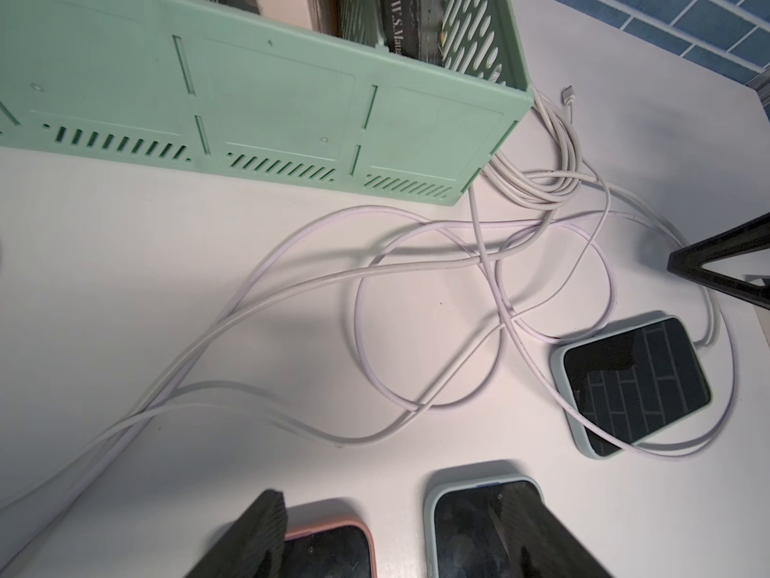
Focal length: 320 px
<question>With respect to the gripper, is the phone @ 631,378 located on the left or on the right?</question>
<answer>Right</answer>
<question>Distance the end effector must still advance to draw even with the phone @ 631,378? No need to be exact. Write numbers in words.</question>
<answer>Five inches</answer>
